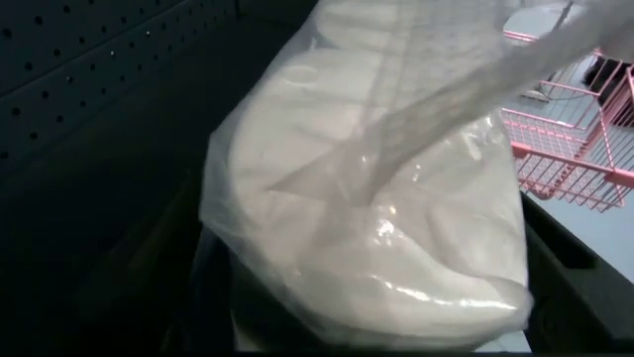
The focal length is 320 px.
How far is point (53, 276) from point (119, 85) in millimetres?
208

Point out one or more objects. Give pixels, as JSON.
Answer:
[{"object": "pink wire cart", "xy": [584, 129]}]

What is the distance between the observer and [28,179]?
25.7 cm

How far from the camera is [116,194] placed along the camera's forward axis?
0.254 meters

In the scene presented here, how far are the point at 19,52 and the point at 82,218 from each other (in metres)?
0.138

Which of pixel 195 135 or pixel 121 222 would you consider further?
pixel 195 135

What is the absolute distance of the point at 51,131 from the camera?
28.2 cm

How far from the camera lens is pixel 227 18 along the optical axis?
0.473 metres

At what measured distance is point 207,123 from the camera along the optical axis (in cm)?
32.1

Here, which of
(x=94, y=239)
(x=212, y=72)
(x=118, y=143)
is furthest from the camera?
(x=212, y=72)

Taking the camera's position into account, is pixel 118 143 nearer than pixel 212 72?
Yes

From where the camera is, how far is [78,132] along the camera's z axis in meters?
0.297

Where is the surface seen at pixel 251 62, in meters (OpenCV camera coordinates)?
(-0.080, -0.148, 0.402)

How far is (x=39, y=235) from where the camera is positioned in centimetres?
22.7

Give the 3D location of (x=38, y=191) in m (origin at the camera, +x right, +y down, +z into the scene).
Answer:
(-0.214, 0.007, 0.250)

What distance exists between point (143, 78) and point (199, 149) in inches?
5.44

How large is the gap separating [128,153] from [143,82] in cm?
11.3

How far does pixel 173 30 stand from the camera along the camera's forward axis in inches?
15.34
